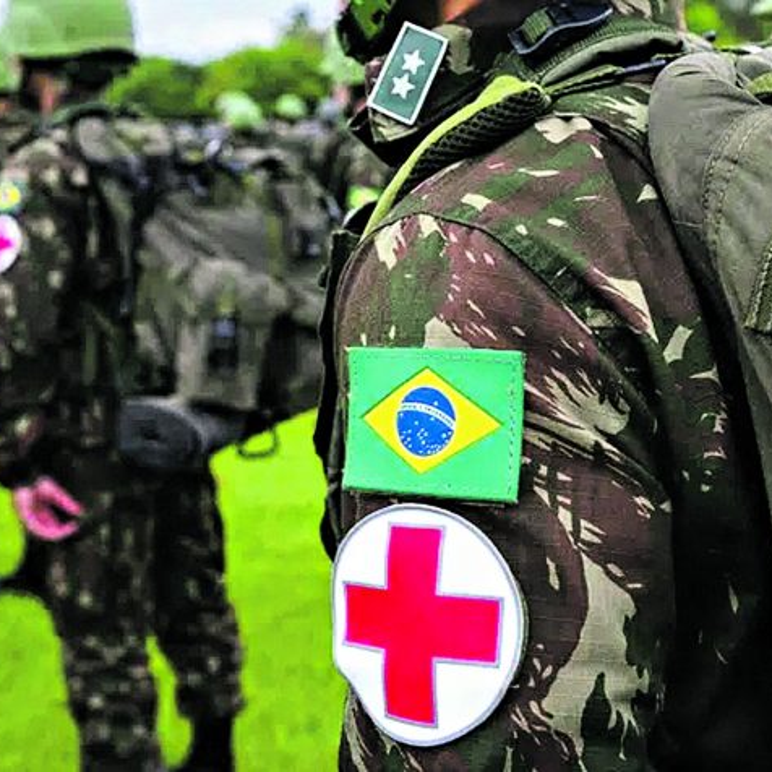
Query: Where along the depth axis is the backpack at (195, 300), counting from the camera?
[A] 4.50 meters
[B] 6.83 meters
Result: A
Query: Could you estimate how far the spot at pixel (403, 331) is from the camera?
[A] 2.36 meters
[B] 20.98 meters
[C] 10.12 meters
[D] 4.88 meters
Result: A
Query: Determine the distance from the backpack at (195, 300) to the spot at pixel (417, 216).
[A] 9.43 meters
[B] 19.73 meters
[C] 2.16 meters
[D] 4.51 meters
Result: C
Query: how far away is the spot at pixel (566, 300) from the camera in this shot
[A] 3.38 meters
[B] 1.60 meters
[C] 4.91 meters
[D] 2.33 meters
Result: D
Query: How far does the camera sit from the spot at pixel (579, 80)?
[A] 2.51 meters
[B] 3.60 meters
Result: A
